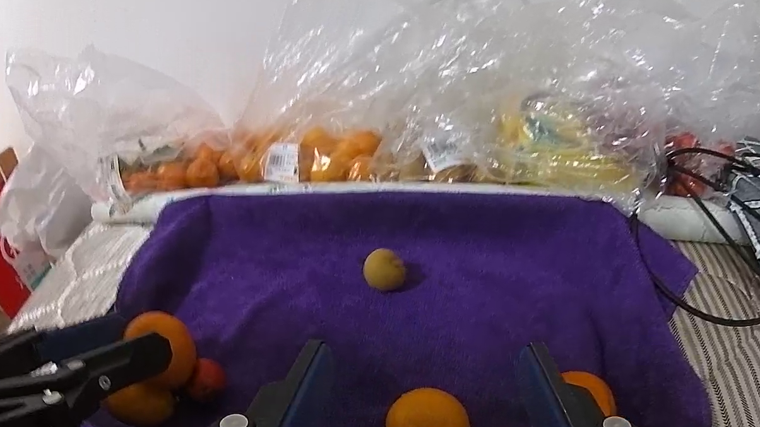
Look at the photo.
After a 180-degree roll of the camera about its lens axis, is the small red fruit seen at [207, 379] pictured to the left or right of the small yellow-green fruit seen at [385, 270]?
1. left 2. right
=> 2.
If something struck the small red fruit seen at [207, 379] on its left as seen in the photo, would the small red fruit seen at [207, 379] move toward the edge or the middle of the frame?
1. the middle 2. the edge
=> 1.
